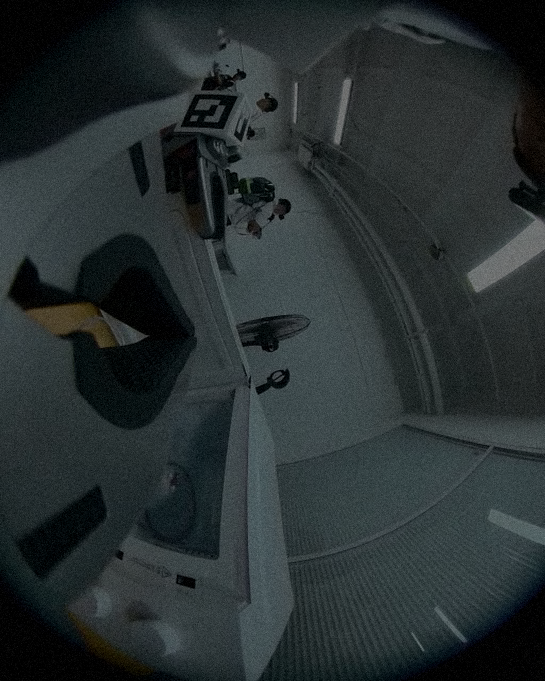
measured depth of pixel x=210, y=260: 0.2 meters
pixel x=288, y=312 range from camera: 2.1 meters
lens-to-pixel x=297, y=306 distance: 2.1 meters
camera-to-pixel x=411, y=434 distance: 1.2 meters
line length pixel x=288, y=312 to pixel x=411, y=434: 2.0 meters
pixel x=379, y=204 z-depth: 2.0 meters
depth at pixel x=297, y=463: 1.3 meters
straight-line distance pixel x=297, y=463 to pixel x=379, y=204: 3.9 meters
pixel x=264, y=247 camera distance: 2.4 meters
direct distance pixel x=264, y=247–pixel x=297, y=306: 1.2 meters
